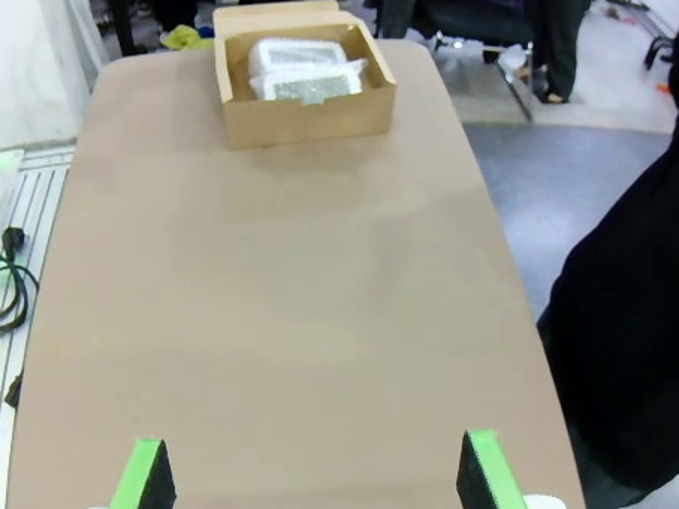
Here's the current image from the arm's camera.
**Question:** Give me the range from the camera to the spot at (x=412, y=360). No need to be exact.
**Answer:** ~58 centimeters.

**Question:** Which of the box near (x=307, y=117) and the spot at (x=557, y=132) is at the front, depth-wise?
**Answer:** The box near (x=307, y=117).

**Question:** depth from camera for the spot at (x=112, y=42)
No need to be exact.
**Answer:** ~241 centimeters.

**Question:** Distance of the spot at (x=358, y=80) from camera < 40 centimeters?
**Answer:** No.

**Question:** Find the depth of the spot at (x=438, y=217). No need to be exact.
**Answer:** ~70 centimeters.

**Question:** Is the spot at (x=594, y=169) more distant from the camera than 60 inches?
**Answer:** Yes.

